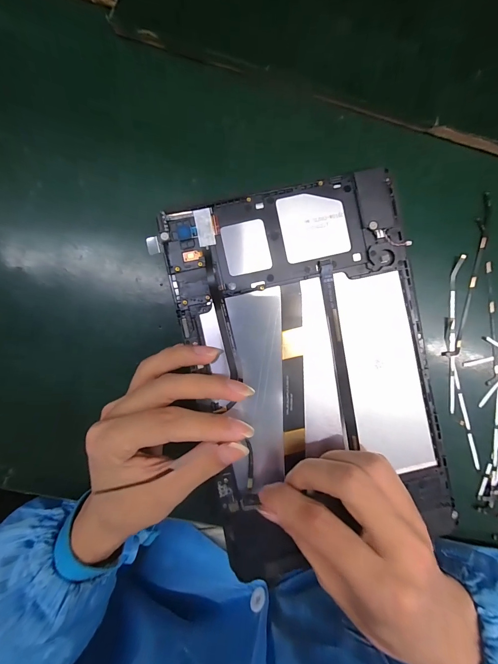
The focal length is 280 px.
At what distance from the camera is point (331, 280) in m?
0.177

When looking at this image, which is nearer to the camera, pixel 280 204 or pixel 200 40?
pixel 280 204

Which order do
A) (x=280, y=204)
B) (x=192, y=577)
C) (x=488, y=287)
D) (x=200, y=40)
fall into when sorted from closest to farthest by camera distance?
(x=280, y=204) → (x=200, y=40) → (x=488, y=287) → (x=192, y=577)

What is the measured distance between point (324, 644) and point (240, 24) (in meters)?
0.502

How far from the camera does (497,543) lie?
253mm

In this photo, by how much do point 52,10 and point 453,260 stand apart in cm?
36.4

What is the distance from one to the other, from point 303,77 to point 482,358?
27.3cm

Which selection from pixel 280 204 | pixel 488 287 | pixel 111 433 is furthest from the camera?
pixel 488 287

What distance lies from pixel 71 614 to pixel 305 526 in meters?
0.168

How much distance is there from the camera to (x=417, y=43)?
0.735 feet

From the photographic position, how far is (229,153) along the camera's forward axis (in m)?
0.221

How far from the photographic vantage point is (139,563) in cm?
35.2

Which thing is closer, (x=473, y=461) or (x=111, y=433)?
(x=111, y=433)

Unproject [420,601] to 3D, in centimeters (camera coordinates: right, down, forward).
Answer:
(7.6, 11.9, 13.3)

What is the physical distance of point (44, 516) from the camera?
0.213 meters

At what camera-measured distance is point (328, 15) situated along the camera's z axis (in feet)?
0.703

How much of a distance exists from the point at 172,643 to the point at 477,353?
377 mm

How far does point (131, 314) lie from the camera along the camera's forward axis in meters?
0.223

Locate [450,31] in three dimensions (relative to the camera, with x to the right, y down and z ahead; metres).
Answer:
(0.161, -0.242, 0.223)

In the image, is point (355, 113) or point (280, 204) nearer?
point (280, 204)

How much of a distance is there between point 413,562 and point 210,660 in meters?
0.236

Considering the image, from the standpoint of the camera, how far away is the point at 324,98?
22.0cm

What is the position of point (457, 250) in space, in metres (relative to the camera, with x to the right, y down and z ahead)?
(0.174, -0.070, 0.241)
